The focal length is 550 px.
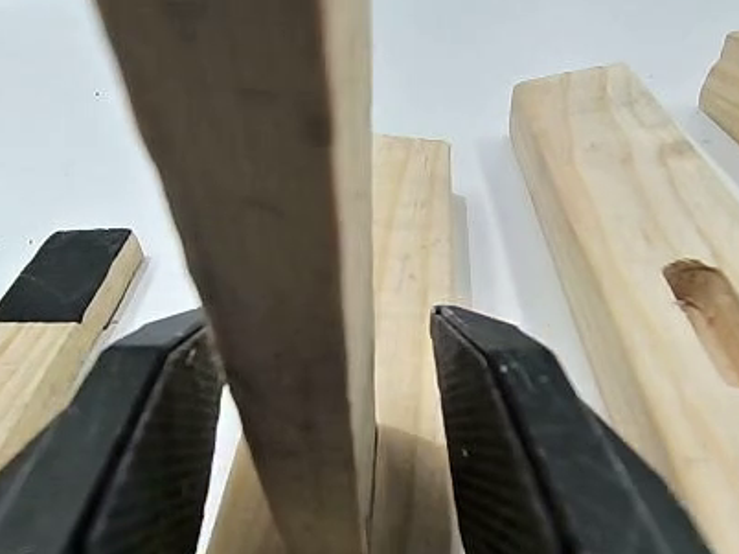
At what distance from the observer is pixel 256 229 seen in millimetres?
40

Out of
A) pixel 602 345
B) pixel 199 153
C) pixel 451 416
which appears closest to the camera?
pixel 199 153

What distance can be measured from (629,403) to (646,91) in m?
0.105

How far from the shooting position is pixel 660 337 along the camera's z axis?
0.317ft

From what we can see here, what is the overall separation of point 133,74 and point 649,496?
0.058 m

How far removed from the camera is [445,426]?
88 mm

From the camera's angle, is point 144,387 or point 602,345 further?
point 602,345

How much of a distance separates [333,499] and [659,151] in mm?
119

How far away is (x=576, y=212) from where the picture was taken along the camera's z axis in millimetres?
127

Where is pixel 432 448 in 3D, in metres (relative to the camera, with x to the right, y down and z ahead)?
(0.010, 0.027, 0.087)

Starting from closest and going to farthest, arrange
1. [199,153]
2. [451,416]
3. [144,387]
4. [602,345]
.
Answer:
1. [199,153]
2. [144,387]
3. [451,416]
4. [602,345]

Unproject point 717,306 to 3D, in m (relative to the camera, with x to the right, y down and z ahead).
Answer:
(0.065, 0.006, 0.108)

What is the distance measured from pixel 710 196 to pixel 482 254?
52mm

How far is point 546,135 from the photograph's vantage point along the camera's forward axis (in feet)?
0.500

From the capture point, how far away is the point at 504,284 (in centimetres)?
14.1

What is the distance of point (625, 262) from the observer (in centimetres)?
11.1

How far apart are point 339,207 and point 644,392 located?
7.2 cm

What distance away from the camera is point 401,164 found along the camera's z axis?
145mm

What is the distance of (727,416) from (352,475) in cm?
6.0

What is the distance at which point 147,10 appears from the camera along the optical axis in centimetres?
3.0

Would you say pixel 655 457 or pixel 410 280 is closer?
pixel 655 457

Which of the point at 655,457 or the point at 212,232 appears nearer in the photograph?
the point at 212,232

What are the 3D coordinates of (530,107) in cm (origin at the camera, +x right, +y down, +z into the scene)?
(4.6, -4.9, 16.6)
